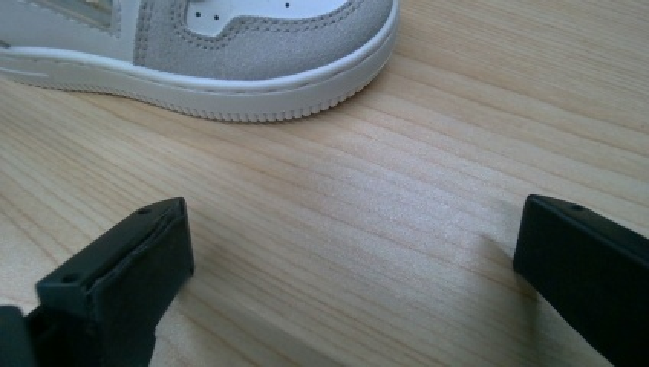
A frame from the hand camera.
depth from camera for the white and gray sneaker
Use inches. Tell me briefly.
About 4.0 in from the camera.
